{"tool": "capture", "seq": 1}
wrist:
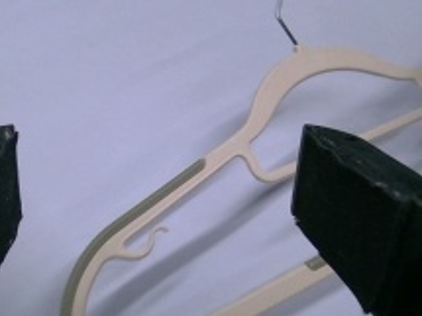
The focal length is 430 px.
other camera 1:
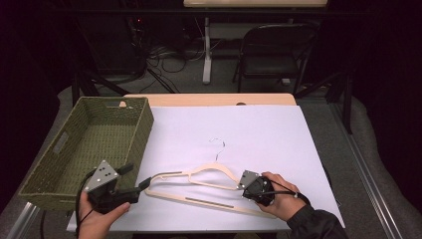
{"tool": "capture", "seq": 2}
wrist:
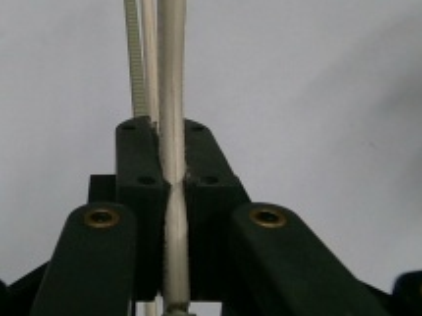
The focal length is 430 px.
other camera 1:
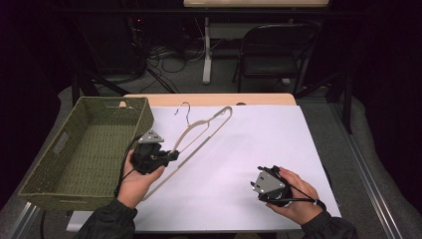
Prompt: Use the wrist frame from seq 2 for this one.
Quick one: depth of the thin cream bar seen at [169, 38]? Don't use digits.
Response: eight centimetres

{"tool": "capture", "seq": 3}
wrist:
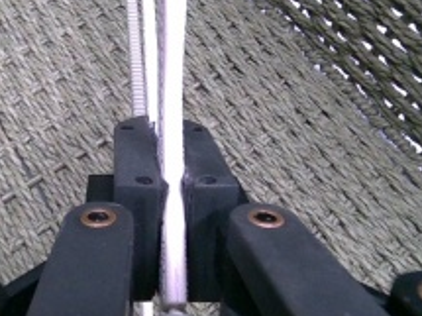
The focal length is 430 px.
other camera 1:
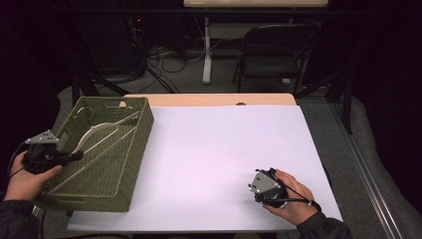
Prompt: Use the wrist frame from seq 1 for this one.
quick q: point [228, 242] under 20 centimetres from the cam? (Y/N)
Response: N

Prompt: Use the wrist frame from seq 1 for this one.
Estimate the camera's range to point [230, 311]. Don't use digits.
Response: twenty-four centimetres

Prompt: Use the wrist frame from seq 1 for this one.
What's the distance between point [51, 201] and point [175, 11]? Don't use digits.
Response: twenty-eight centimetres

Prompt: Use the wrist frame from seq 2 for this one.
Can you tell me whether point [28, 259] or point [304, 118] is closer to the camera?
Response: point [28, 259]

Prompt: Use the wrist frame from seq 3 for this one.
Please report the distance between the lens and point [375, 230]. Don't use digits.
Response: twenty-two centimetres

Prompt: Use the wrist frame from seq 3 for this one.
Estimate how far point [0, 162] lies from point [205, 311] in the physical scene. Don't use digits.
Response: twelve centimetres

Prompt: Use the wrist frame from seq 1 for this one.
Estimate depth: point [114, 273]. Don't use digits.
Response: twenty-four centimetres

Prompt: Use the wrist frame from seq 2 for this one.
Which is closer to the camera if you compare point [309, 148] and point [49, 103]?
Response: point [49, 103]

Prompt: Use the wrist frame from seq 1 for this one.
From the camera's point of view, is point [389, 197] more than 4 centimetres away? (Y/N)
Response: Y

